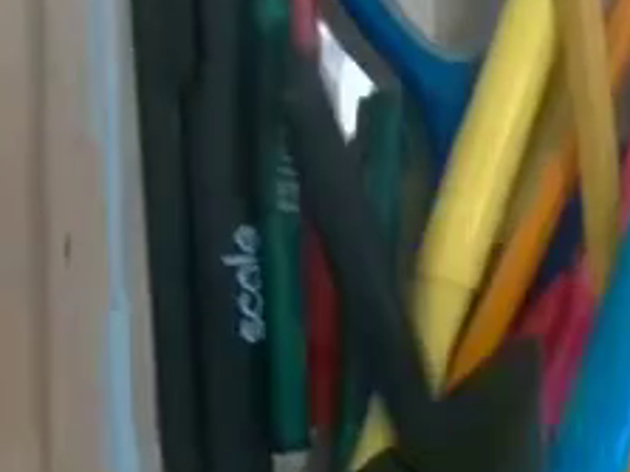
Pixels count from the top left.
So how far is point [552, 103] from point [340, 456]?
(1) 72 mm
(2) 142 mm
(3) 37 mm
1
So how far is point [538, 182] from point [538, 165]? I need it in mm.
3 mm
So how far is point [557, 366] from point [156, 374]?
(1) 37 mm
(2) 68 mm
2
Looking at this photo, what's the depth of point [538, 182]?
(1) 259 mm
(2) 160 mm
2
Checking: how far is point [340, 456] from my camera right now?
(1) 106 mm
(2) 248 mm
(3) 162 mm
3
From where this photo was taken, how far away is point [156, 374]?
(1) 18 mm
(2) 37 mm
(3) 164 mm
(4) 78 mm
3
